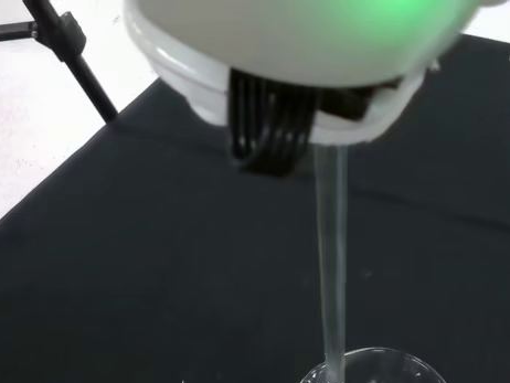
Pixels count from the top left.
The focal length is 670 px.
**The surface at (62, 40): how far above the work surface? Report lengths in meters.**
It's 0.075 m up.

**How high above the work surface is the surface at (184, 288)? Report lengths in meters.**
Its height is 0.000 m.

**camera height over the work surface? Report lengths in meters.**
The camera is at 0.372 m.

